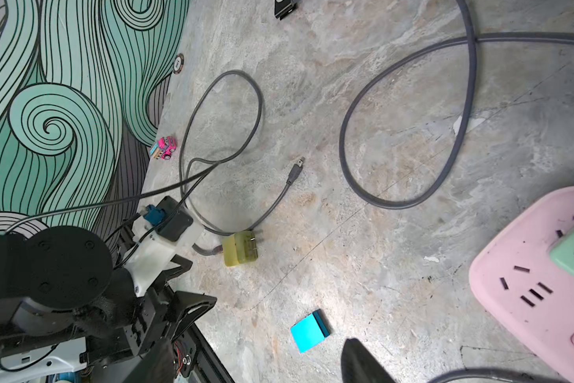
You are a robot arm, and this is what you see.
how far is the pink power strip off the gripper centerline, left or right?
0.190m right.
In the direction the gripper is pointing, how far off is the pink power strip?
0.054m.
